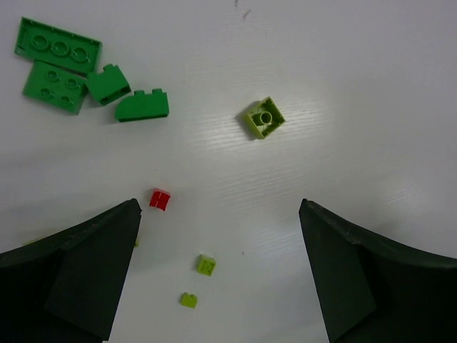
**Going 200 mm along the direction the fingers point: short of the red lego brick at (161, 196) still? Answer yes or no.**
No.

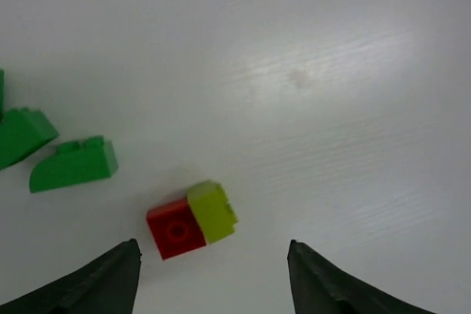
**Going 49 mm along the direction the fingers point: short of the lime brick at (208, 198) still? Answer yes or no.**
Yes.

